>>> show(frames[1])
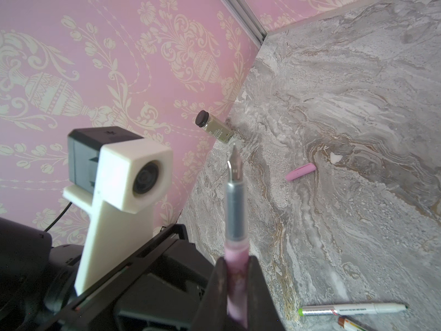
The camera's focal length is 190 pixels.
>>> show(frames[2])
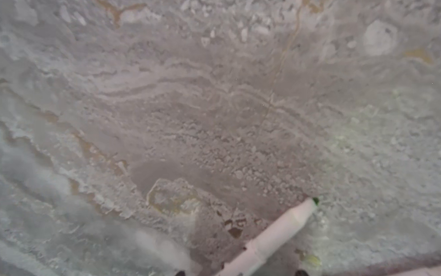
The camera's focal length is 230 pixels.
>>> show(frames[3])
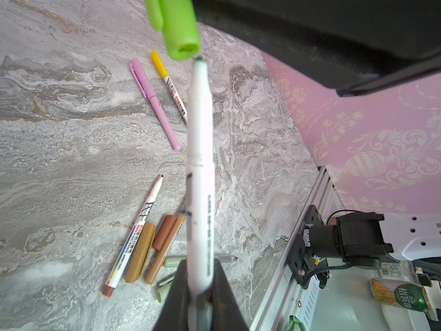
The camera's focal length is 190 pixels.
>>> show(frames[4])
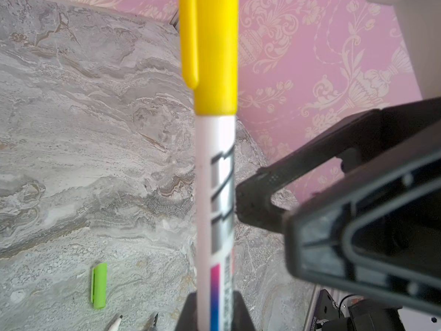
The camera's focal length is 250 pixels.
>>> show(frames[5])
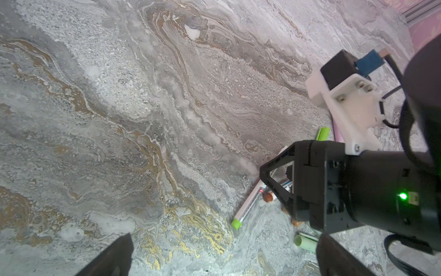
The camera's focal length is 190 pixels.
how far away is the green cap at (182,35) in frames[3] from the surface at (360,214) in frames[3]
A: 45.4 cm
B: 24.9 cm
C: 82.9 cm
A

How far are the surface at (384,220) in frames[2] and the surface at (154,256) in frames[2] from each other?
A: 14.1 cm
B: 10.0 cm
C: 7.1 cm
B

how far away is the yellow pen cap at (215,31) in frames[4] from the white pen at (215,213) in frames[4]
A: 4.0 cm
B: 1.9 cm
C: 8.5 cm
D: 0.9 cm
A

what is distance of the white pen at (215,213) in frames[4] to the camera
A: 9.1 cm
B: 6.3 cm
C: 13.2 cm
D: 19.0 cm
B

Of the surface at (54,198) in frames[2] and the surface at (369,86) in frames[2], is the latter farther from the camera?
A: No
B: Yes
A

